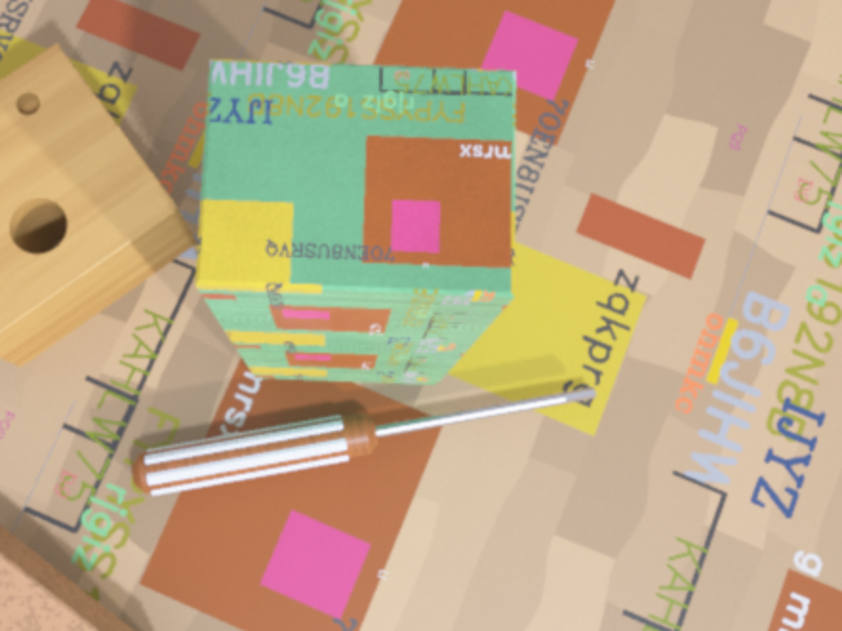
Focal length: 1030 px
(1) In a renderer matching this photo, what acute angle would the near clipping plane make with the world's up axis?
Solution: Roughly 79°
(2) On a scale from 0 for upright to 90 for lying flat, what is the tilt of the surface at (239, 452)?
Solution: Roughly 82°
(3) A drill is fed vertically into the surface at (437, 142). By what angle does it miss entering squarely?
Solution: Roughly 0°
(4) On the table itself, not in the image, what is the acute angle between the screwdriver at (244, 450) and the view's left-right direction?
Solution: Roughly 11°
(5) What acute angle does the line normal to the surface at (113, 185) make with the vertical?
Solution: Roughly 0°
